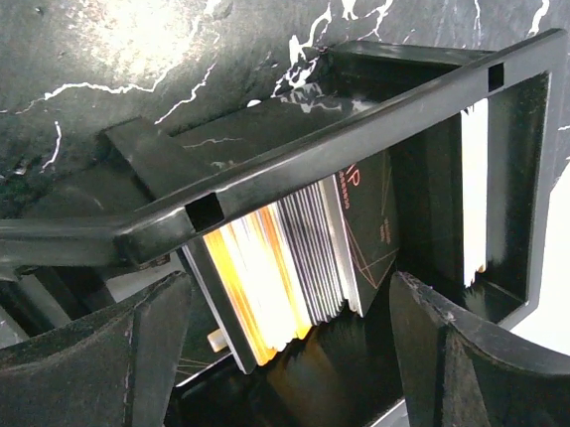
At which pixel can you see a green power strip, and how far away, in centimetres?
I don't see the green power strip anywhere in the frame.
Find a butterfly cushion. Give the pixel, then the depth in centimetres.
I don't see any butterfly cushion in this image.
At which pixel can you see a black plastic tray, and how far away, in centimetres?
(325,151), 9.9 cm
